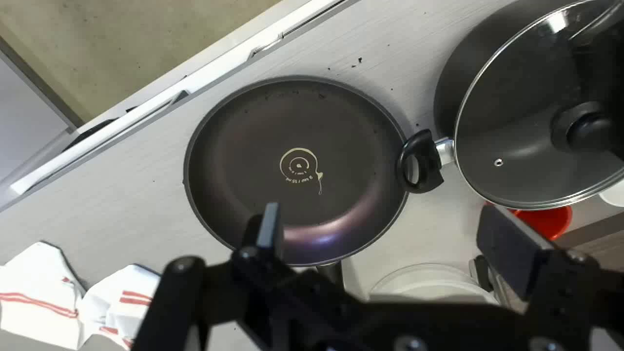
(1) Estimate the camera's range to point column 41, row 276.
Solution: about 63.4 centimeters
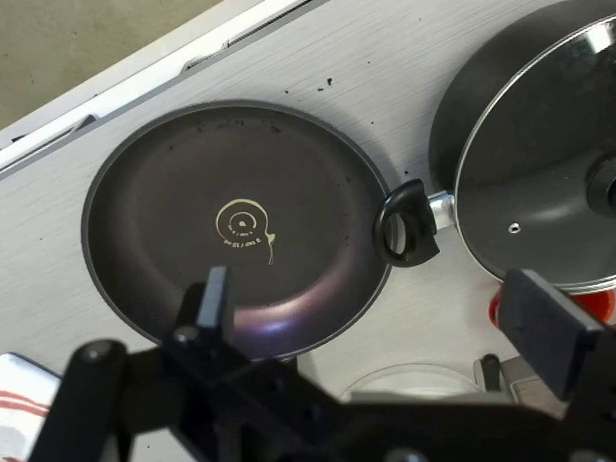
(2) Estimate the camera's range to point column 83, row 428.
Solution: about 8.3 centimeters
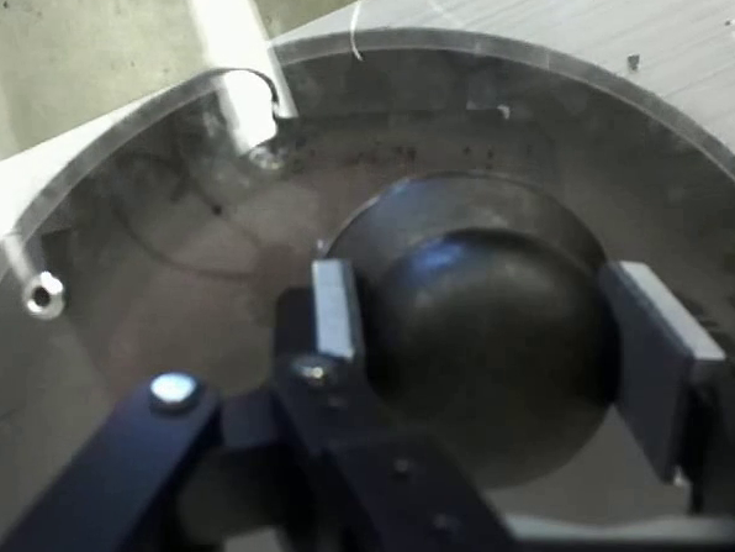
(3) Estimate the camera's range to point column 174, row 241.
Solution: about 18.4 centimeters
